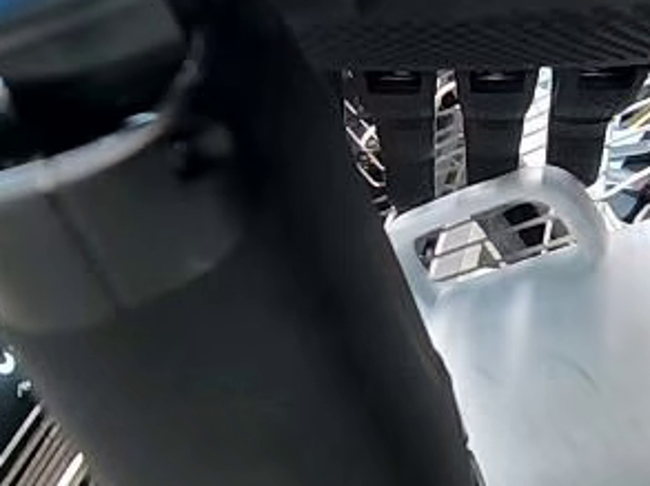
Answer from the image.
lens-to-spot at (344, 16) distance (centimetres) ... 7
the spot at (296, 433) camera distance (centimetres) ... 6
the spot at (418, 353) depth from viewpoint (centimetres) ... 7
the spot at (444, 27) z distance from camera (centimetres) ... 7
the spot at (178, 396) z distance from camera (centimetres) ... 6
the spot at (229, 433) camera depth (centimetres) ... 6
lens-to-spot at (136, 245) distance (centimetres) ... 6
